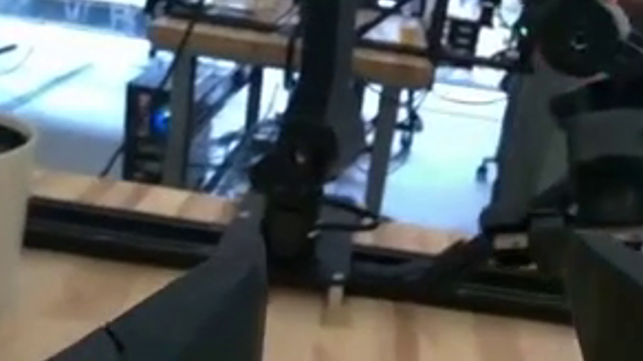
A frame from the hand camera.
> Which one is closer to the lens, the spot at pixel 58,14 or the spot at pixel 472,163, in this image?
the spot at pixel 472,163
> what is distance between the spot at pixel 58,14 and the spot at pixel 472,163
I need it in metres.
roughly 2.58 m
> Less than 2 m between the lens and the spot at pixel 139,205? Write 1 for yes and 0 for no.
1
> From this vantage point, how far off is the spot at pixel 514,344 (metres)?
roughly 0.63 m
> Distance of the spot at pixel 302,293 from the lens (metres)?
roughly 0.67 m
